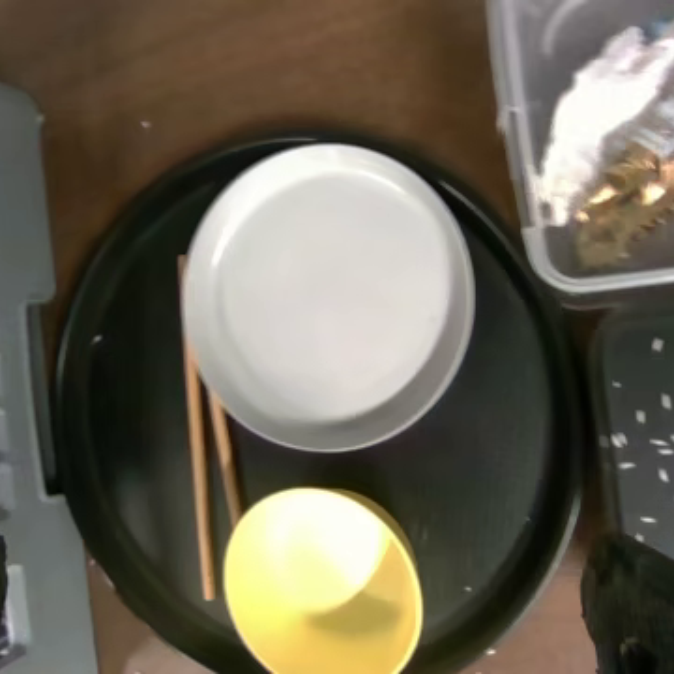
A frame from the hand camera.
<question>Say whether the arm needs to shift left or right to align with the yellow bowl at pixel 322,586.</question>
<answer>Right</answer>
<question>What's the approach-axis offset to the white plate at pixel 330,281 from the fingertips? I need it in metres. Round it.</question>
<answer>About 0.30 metres</answer>
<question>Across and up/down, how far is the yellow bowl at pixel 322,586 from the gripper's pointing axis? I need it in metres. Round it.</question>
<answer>0.02 metres to the right; 0.24 metres down</answer>
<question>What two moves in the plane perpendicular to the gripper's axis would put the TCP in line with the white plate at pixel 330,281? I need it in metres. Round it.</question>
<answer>0.02 metres to the right; 0.06 metres down</answer>
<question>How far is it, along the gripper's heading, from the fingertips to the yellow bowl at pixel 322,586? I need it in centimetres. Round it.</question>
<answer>About 22 centimetres</answer>
